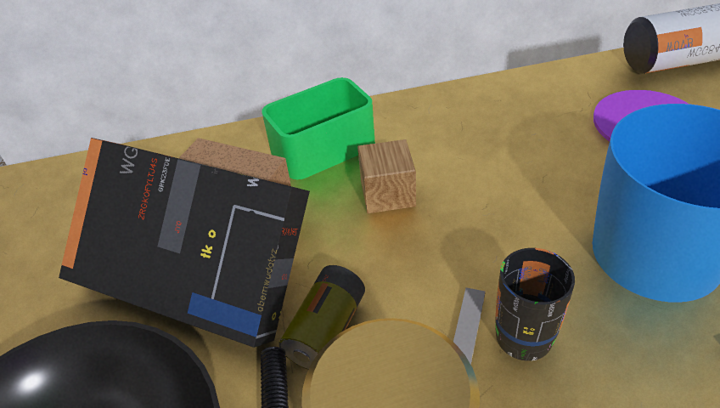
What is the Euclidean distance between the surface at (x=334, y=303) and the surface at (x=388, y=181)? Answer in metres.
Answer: 0.116 m
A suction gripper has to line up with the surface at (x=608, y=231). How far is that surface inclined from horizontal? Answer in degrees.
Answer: 85 deg
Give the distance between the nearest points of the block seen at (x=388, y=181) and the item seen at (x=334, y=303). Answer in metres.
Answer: 0.079 m
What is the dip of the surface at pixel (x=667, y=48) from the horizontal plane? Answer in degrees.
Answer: 71 deg
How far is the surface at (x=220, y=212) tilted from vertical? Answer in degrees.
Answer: 46 deg
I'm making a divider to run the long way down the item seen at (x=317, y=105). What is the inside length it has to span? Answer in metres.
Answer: 0.079 m
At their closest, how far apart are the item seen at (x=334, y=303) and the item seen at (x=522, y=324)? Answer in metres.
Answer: 0.086 m
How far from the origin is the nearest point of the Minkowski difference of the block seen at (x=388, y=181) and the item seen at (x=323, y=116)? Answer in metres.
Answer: 0.031 m
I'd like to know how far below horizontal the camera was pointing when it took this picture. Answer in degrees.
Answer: 44 deg
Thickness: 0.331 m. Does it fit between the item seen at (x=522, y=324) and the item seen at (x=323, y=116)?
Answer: No
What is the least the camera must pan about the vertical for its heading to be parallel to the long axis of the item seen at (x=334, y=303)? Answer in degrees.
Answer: 27 deg
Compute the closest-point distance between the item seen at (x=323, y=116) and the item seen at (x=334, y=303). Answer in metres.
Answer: 0.121 m
